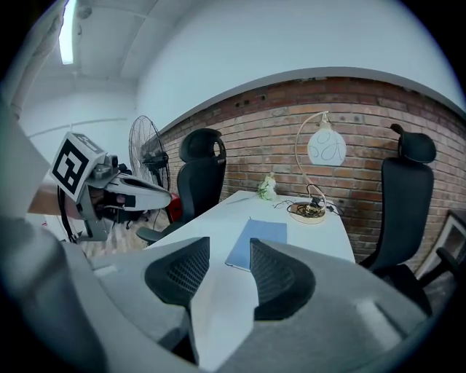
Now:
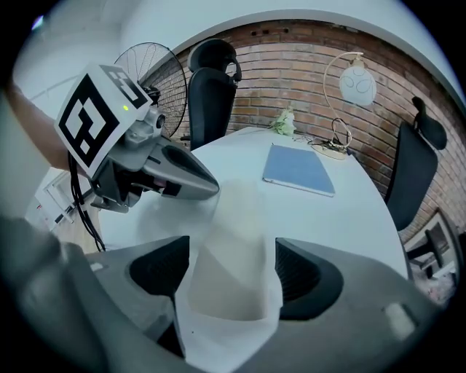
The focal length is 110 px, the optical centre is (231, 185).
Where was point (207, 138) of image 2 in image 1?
[196, 212]
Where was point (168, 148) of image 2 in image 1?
moved
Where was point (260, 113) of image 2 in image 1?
[248, 177]
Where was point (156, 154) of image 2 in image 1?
moved
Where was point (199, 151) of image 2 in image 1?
[185, 227]
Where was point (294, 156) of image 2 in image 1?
[263, 233]
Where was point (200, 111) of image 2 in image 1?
[189, 195]
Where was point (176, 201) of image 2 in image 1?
hidden
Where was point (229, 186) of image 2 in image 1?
hidden
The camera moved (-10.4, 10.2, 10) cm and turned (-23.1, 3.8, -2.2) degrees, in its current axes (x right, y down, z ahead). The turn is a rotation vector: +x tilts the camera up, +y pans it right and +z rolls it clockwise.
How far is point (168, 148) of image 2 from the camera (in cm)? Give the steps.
Same point in image 1: it moved, so can't triangulate
Depth ≈ 12.5 cm
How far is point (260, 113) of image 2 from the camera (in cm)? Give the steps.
Same point in image 1: (248, 177)
Lens distortion: too large to triangulate
Depth ≈ 63.4 cm
